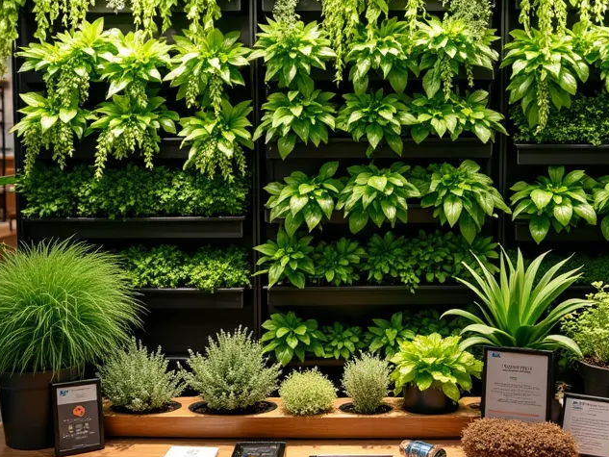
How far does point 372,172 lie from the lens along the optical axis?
3.32m

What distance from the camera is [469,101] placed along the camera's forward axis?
3259 mm

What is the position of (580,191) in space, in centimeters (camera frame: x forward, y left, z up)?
(326, -143, 19)

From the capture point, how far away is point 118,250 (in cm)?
383

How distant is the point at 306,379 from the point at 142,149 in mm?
1565

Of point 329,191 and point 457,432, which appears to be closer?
point 457,432

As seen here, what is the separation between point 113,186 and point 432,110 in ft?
5.59

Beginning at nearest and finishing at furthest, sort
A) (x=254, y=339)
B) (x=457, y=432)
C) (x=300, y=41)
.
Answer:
(x=457, y=432), (x=300, y=41), (x=254, y=339)

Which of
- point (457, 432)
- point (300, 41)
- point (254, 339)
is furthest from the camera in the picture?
point (254, 339)

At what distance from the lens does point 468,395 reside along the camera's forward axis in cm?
298

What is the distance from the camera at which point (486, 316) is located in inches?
100

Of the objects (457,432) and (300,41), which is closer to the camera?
(457,432)

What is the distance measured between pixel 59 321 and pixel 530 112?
2.35 meters

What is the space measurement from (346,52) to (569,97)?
115cm

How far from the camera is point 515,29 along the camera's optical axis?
11.0 feet

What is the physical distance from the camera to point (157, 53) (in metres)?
3.30

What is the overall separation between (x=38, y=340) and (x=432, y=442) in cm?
148

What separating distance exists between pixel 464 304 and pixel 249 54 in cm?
174

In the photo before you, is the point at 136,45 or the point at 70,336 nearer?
the point at 70,336

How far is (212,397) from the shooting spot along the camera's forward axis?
2.57 metres

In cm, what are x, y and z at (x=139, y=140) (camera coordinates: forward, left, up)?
(336, 84, 45)

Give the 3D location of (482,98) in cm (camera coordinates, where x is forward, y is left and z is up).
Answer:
(324, -91, 67)

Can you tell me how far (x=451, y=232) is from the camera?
3.46 metres
